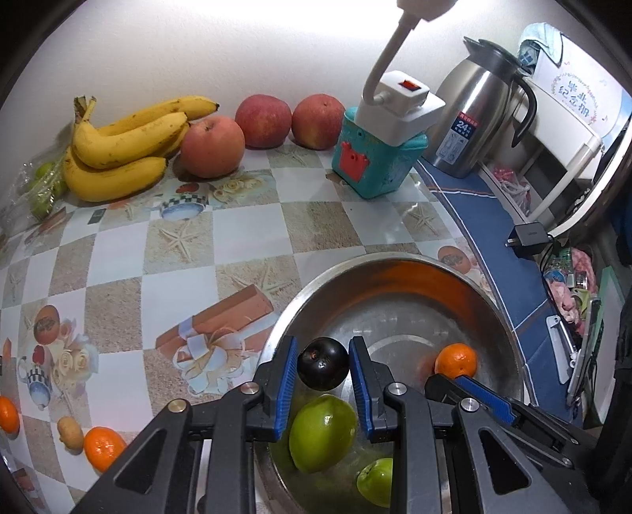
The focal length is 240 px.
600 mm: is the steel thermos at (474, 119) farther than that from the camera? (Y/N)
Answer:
N.
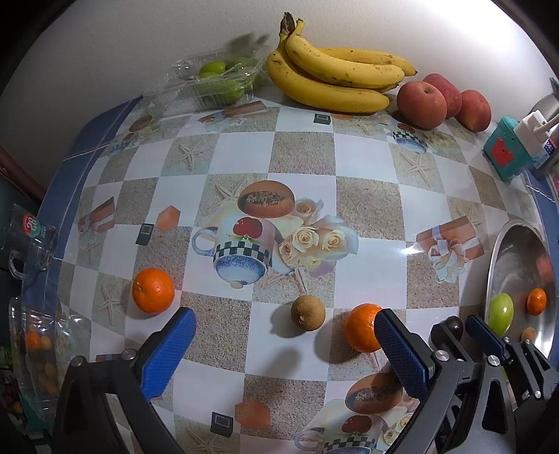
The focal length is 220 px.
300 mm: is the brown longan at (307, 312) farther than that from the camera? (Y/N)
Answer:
N.
